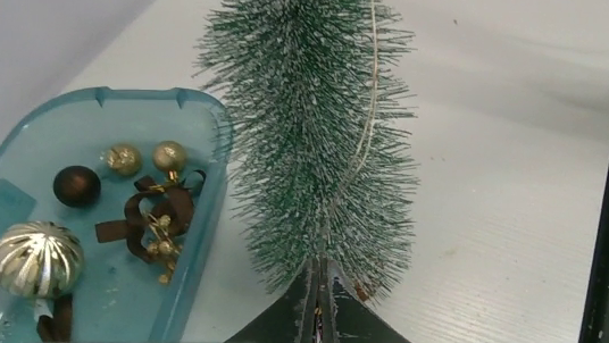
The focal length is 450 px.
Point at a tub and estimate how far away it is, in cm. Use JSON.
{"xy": [201, 105], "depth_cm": 47.0}
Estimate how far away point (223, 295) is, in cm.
43.2
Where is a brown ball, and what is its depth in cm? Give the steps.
Position in the image: (76, 185)
Edges: (77, 166), (77, 207)
Apparent size = 207 - 166 = 41 px
Real size ≈ 4.5 cm
Depth = focal length · real size / apparent size = 450 · 4.5 / 41 = 49.4 cm
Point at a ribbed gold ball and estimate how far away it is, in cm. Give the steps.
Position in the image: (34, 258)
Edges: (19, 295), (55, 223)
Apparent size = √((55 - 19)² + (295 - 223)²) = 80 px
Real size ≈ 7.2 cm
Depth = focal length · real size / apparent size = 450 · 7.2 / 80 = 40.5 cm
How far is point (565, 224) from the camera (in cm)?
43.7
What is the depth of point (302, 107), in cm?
24.5
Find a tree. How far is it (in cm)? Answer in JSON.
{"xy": [310, 111], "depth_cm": 24.6}
